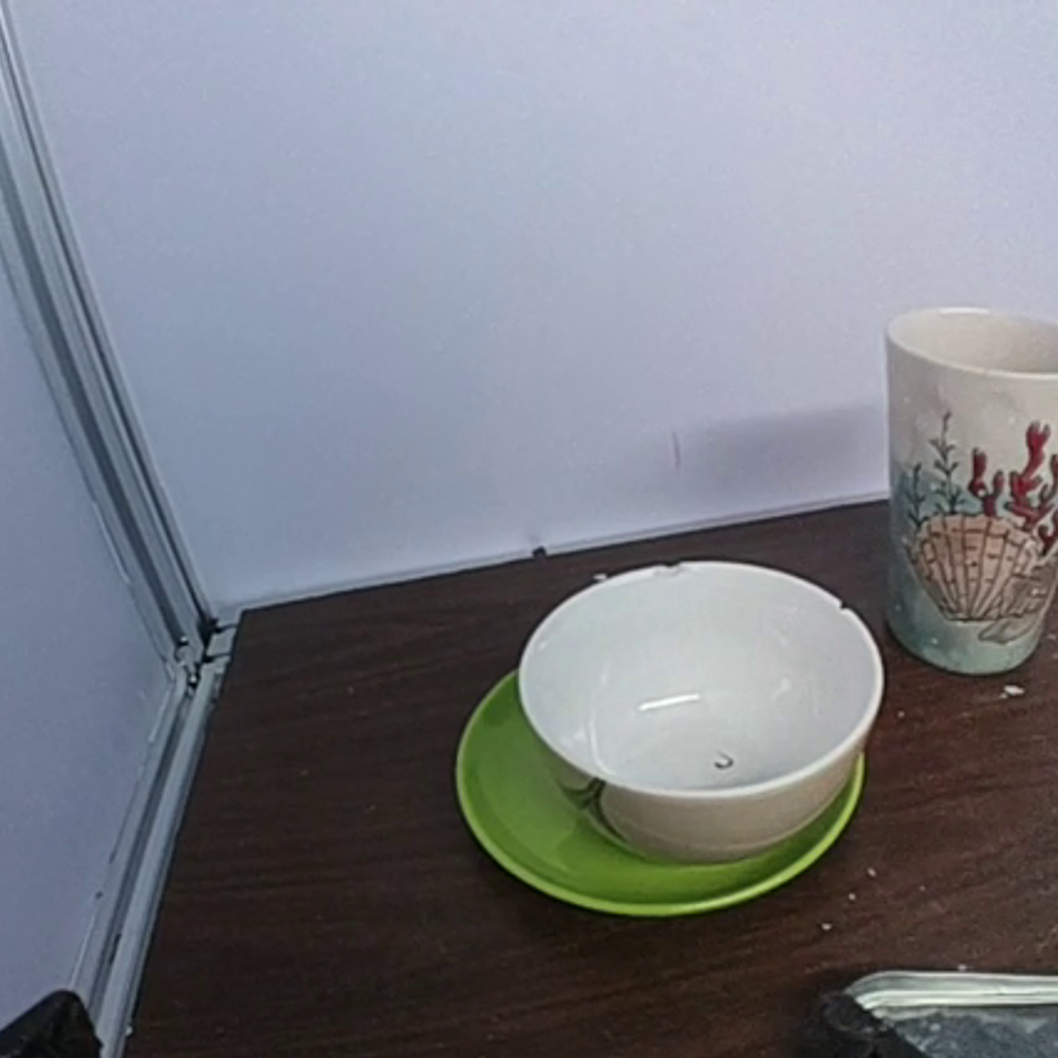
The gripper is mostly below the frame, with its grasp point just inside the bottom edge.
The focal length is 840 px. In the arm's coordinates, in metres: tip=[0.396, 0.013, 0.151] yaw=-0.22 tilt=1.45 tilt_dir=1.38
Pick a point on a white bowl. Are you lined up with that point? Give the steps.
White bowl: pixel (701, 696)
Where the gripper would land if it went straight down: below the image
Gap right in the image ≈ 0.076 m
Gap up in the image ≈ 0.193 m
Image right, in the arm's axes = (cos(yaw), sin(yaw)) = (cos(-0.22), sin(-0.22)) = (0.976, -0.218)
Image up, in the arm's axes = (-sin(yaw), cos(yaw)) = (0.218, 0.976)
Move = gap right × image right + gap up × image up = 0.076 × (0.976, -0.218) + 0.193 × (0.218, 0.976) = (0.116, 0.172) m
Goal = tip + move = (0.396, 0.013) + (0.116, 0.172) = (0.512, 0.185) m
Length of the move = √(0.116² + 0.172²) = 0.207 m
Lined up (within 0.02 m)? 0.207 ≥ 0.02, so no
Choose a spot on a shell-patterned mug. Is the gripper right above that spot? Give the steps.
Shell-patterned mug: pixel (999, 398)
Where the gripper would land if it went straight down: below the image
Gap right in the image ≈ 0.196 m
Gap up in the image ≈ 0.195 m
Image right, in the arm's axes = (cos(yaw), sin(yaw)) = (cos(-0.22), sin(-0.22)) = (0.976, -0.218)
Image up, in the arm's axes = (-sin(yaw), cos(yaw)) = (0.218, 0.976)
Move = gap right × image right + gap up × image up = 0.196 × (0.976, -0.218) + 0.195 × (0.218, 0.976) = (0.234, 0.148) m
Goal = tip + move = (0.396, 0.013) + (0.234, 0.148) = (0.630, 0.161) m
Length of the move = √(0.234² + 0.148²) = 0.277 m
Lined up (within 0.02 m)? 0.277 ≥ 0.02, so no
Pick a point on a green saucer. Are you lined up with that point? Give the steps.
Green saucer: pixel (525, 820)
Where the gripper would land if it went straight down: below the image
Gap right in the image ≈ 0.004 m
Gap up in the image ≈ 0.158 m
Image right, in the arm's axes = (cos(yaw), sin(yaw)) = (cos(-0.22), sin(-0.22)) = (0.976, -0.218)
Image up, in the arm's axes = (-sin(yaw), cos(yaw)) = (0.218, 0.976)
Move = gap right × image right + gap up × image up = 0.004 × (0.976, -0.218) + 0.158 × (0.218, 0.976) = (0.038, 0.153) m
Goal = tip + move = (0.396, 0.013) + (0.038, 0.153) = (0.434, 0.166) m
Length of the move = √(0.038² + 0.153²) = 0.158 m
Lined up (within 0.02 m)? 0.158 ≥ 0.02, so no
